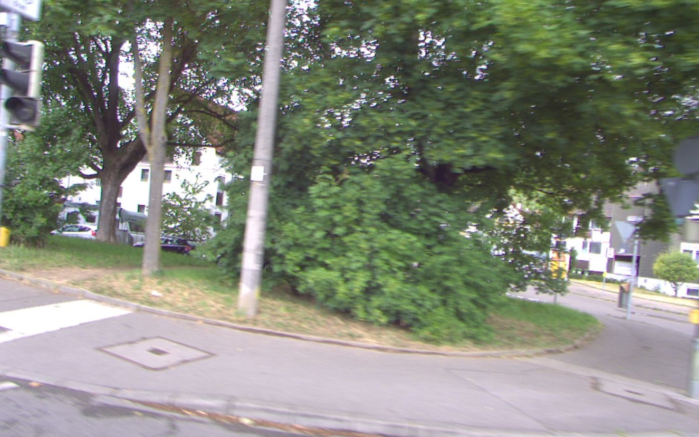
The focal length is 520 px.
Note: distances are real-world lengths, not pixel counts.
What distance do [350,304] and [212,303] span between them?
219 cm

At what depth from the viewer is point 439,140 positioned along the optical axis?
26.6 feet

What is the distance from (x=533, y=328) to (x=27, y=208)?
445 inches

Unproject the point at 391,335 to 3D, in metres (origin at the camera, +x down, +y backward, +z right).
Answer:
(1.70, -7.82, 0.63)

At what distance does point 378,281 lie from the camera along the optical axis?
26.6 feet

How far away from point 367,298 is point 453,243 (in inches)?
66.6

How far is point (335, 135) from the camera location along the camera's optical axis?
872 cm

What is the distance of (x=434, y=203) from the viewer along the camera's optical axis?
27.9ft

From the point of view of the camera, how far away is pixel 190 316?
23.8 feet

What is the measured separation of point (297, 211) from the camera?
974cm

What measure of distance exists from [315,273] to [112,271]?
17.0 feet

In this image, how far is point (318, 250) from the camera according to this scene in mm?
8871

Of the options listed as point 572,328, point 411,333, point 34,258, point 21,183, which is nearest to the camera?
point 411,333

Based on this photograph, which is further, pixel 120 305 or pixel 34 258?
pixel 34 258

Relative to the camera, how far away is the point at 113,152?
773 inches

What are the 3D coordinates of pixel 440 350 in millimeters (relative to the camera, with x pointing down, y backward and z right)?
(1883, -7696, 1339)

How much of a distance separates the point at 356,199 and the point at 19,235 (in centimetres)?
770

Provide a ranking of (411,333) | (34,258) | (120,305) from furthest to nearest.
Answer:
(34,258)
(411,333)
(120,305)

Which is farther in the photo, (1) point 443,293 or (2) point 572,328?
(2) point 572,328

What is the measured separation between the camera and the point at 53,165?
11.5m

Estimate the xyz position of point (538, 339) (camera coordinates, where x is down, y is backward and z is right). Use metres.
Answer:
(2.27, -10.22, 3.69)

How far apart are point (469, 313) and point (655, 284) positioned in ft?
139

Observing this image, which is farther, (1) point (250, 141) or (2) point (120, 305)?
(1) point (250, 141)
